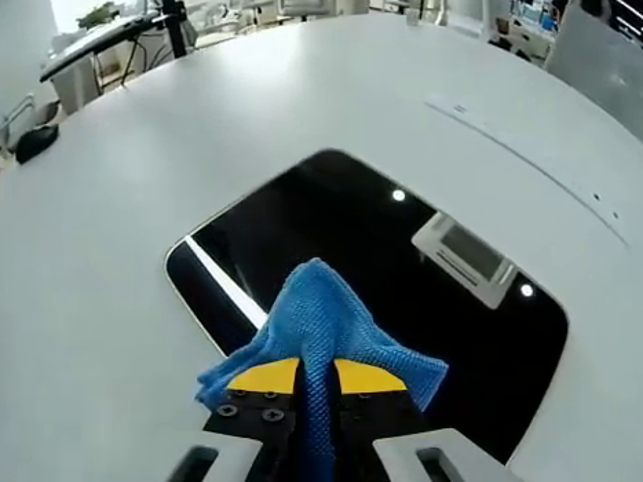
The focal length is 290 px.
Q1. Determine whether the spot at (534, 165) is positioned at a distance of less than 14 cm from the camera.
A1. No

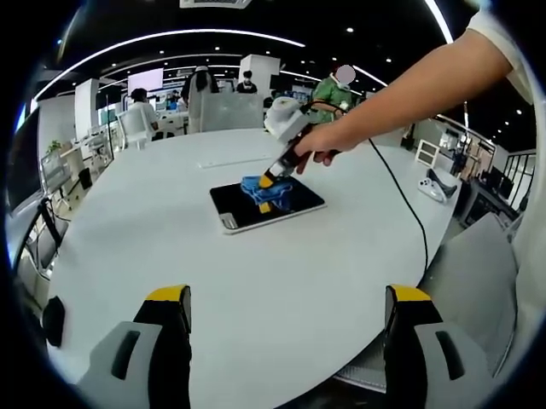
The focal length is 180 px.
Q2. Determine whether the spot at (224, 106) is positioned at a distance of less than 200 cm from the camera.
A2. Yes

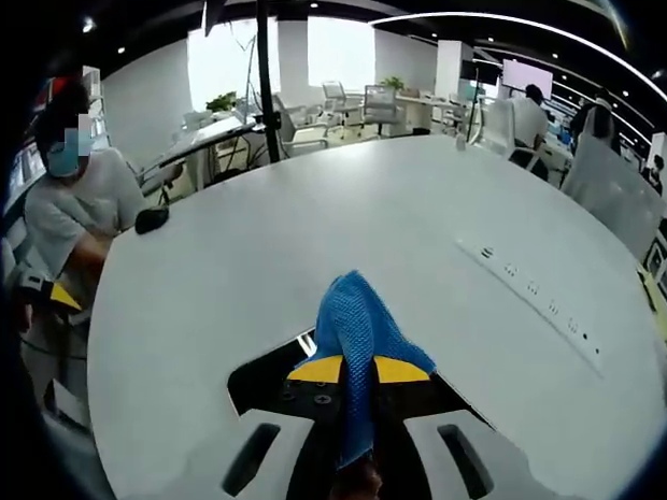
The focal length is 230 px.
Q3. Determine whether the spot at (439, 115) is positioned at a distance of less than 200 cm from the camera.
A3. No

